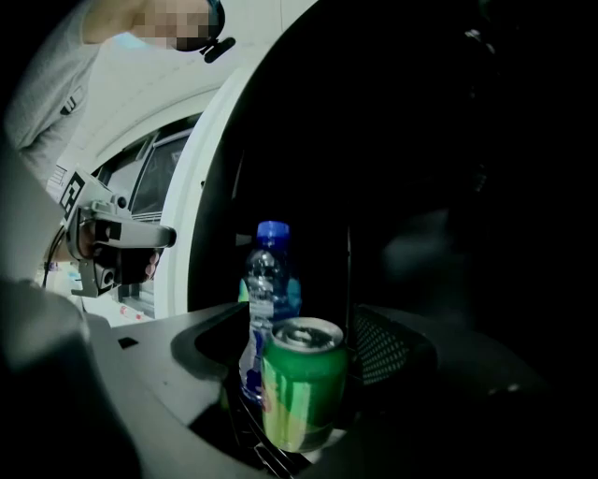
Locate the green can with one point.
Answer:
(304,379)

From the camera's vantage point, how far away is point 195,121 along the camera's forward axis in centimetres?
91.2

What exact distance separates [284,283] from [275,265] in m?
0.022

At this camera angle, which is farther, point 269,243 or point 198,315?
point 269,243

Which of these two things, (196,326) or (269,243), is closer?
(196,326)

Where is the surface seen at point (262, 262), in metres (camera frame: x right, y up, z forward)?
(-0.038, -0.025, 0.143)

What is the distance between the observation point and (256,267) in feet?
0.463

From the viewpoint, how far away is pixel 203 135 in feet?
1.766

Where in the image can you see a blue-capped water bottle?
[269, 281]

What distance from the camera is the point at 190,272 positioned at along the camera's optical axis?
0.139 meters

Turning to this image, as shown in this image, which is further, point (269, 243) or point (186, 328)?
point (269, 243)

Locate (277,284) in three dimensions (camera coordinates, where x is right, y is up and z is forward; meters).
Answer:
(-0.021, -0.049, 0.142)

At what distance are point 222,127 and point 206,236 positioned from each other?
0.744 m

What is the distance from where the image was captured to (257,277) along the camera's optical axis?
136 millimetres

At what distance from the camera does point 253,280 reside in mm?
135

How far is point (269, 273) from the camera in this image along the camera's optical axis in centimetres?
14.0

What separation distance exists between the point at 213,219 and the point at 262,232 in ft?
0.239

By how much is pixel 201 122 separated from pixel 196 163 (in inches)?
12.06

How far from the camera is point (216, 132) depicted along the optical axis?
558 mm
